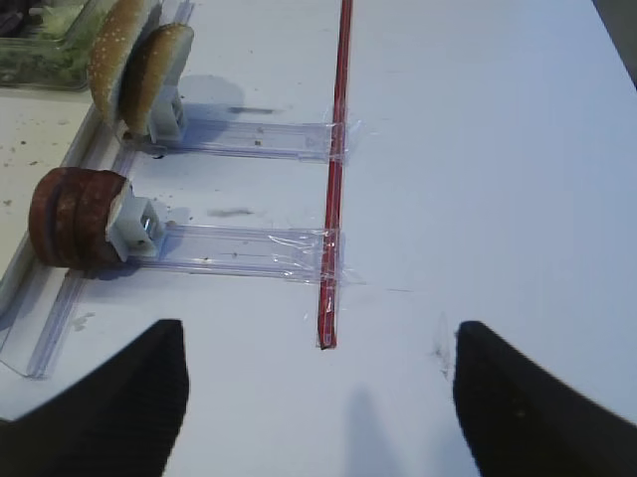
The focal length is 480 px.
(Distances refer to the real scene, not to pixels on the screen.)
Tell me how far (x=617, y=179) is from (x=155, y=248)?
34.5cm

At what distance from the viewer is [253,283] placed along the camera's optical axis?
32.0 cm

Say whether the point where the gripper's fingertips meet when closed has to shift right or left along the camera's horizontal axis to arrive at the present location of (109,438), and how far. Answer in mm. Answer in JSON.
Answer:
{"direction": "left", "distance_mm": 35}

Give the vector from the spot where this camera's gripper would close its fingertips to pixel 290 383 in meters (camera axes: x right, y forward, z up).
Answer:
(-0.018, 0.164, -0.060)

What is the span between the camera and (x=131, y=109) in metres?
0.335

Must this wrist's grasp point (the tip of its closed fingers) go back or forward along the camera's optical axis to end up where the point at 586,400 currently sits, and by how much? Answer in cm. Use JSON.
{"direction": "back", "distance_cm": 3.7}

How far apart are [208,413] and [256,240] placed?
11.7 cm

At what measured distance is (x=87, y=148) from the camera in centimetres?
38.0

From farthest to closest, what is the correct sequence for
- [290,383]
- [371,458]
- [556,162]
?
[556,162], [290,383], [371,458]

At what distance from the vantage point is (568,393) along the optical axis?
0.276 ft

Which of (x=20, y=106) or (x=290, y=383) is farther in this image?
(x=20, y=106)

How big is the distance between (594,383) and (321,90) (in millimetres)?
304

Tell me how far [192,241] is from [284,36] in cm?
25.0

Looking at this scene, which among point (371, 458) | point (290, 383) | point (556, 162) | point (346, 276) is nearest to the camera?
point (371, 458)

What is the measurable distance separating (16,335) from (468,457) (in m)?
0.272

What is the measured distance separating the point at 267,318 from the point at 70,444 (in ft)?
0.786

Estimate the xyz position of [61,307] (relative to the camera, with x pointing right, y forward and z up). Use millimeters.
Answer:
(-164, 309, -53)

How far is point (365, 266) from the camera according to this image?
32.9cm

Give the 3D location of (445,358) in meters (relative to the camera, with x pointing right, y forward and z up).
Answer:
(0.075, 0.293, -0.081)

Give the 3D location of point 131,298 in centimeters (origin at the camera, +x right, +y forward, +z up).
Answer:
(-12.1, 31.4, -4.8)

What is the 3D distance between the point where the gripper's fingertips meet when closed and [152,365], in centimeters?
4.0

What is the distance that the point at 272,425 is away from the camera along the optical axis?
0.883ft

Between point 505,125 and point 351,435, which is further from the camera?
point 505,125

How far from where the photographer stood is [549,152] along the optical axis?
393mm

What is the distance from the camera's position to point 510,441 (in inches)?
3.49

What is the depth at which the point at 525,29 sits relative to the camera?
0.493 meters

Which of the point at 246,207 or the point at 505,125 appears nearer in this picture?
the point at 246,207
